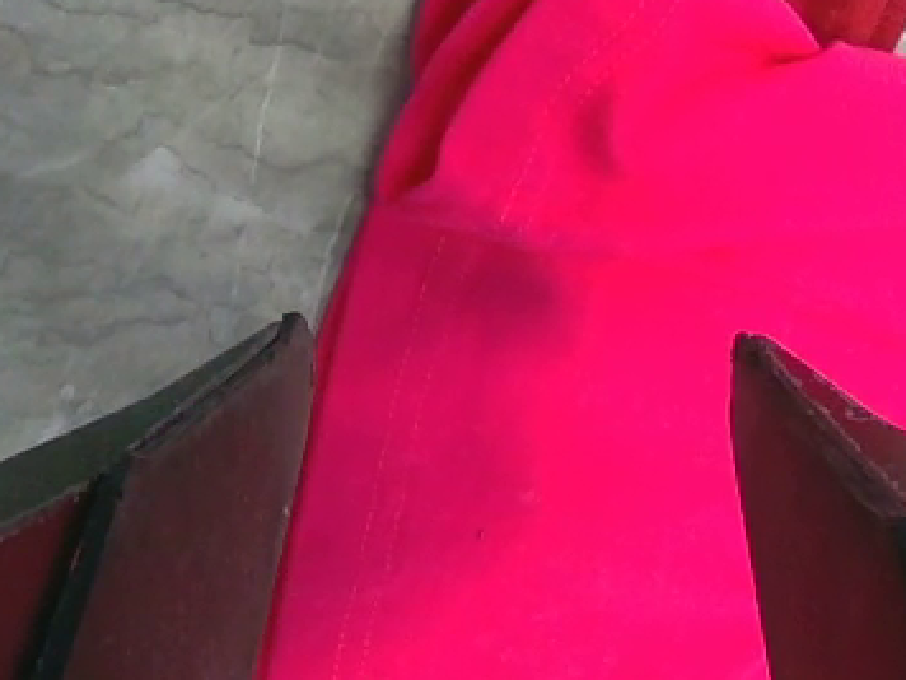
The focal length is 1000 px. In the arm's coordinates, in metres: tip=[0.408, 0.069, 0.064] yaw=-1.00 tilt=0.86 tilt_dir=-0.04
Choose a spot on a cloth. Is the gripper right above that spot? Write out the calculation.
Cloth: pixel (632, 169)
Spot straight below the gripper: (391, 282)
Offset right in the picture ≈ 0.041 m
Offset up in the picture ≈ 0.021 m
Picture right, in the arm's axes = (cos(yaw), sin(yaw)) = (cos(-1.00), sin(-1.00)) = (0.540, -0.841)
Picture up, in the arm's axes = (-sin(yaw), cos(yaw)) = (0.841, 0.540)
Move = offset right · picture right + offset up · picture up = 0.041 · (0.540, -0.841) + 0.021 · (0.841, 0.540) = (0.040, -0.023) m
New position = tip + move = (0.408, 0.069) + (0.040, -0.023) = (0.448, 0.046) m
Distance to move = √(0.040² + (-0.023)²) = 0.046 m
Lined up (within 0.02 m)? 0.046 ≥ 0.02, so no
